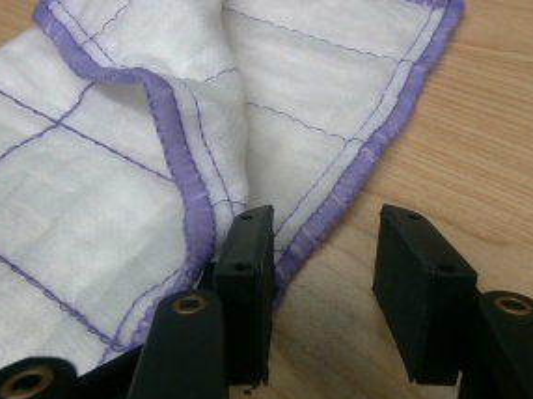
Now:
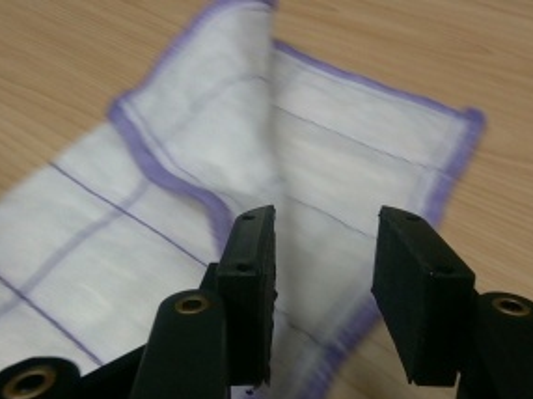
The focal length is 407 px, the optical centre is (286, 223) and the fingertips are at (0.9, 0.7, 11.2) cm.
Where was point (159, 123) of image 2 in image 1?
[92, 18]
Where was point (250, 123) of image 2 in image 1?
[197, 10]
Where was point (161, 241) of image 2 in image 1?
[105, 152]
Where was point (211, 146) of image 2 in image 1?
[152, 36]
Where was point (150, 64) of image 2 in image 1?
out of view
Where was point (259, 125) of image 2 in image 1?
[209, 13]
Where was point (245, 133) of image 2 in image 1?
[191, 20]
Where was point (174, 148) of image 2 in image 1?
[109, 41]
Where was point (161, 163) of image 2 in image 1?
[94, 58]
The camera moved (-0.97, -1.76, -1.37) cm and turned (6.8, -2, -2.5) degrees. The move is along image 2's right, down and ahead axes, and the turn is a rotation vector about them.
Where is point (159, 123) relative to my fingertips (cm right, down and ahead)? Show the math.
Same point in image 1: (92, 18)
Lens distortion: small
Without the rotation = (92, 18) rotated by (-6.8, 2, 2.5) degrees = (126, 71)
Disparity in y = 71 − 123 = -52 px
Pixels from centre = 71 − 223 = -152 px
Depth = (focal length × move down − pixels from centre × move ahead) / disparity = (407 × (-1.76) − (-152) × (-1.37)) / (-52) = (-716.32 − 208.24) / (-52) = -924.56 / (-52) = 17.8 cm
Right of the camera = (x − centre x) × depth / focal length = (159 − 286) × 17.8 / 407 = -5.6 cm
Down from the camera = (y − centre y) × depth / focal length = (123 − 223) × 17.8 / 407 = -4.4 cm
From the fingertips = (right, down, depth) − fingertips = (-5.6, -4.4, 17.8) − (0.9, 0.7, 11.2) = (-6.5, -5.1, 6.6) cm
Would the fingertips close on that exact spot? no
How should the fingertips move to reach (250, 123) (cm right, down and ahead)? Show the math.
Same point in image 1: (197, 10)
Lens distortion: small
Without the rotation = (197, 10) rotated by (-6.8, 2, 2.5) degrees = (224, 66)
Disparity in y = 66 − 123 = -57 px
Pixels from centre = 66 − 223 = -157 px
Depth = (focal length × move down − pixels from centre × move ahead) / disparity = (407 × (-1.76) − (-157) × (-1.37)) / (-57) = (-716.32 − 215.09) / (-57) = -931.41 / (-57) = 16.3 cm
Right of the camera = (x − centre x) × depth / focal length = (250 − 286) × 16.3 / 407 = -1.4 cm
Down from the camera = (y − centre y) × depth / focal length = (123 − 223) × 16.3 / 407 = -4.0 cm
From the fingertips = (right, down, depth) − fingertips = (-1.4, -4.0, 16.3) − (0.9, 0.7, 11.2) = (-2.3, -4.7, 5.1) cm
Would the fingertips close on that exact spot? no
